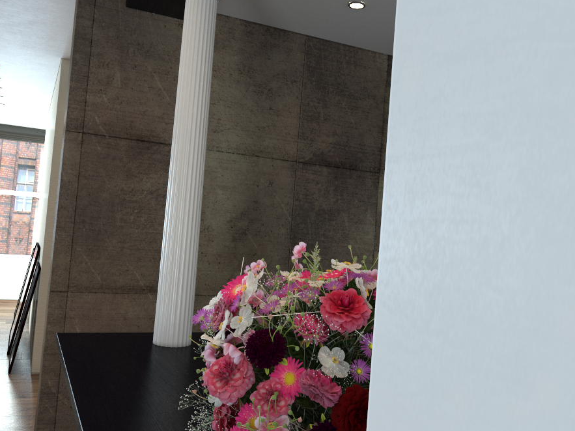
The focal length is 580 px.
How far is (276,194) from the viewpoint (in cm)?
424

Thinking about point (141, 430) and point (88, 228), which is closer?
point (141, 430)

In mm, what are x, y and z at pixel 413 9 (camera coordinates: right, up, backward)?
(74, 122, -338)

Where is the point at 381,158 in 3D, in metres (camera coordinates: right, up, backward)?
(0.75, 0.46, -4.61)

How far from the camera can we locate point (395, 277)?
1.09ft

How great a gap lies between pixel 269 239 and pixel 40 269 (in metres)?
2.58

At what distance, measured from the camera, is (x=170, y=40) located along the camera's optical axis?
12.8 feet

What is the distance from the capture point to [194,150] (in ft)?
8.88

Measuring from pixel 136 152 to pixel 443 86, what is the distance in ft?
12.1

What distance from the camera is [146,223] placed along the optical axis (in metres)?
3.86

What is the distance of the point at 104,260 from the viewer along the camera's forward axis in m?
3.75

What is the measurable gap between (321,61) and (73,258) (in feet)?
7.47

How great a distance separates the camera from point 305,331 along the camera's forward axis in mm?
1079

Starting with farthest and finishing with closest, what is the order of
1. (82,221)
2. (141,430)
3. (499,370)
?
(82,221) → (141,430) → (499,370)

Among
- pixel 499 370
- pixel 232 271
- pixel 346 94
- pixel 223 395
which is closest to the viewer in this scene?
pixel 499 370

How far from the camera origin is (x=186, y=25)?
2.74 meters

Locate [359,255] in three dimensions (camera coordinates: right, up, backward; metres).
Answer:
(0.57, -0.31, -4.54)

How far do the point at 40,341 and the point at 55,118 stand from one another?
212 centimetres

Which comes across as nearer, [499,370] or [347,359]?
[499,370]

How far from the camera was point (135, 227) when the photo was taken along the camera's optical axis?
3826 millimetres

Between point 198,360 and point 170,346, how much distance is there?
0.90 ft

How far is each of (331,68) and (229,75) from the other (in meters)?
0.83

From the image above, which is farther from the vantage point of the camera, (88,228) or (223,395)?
(88,228)
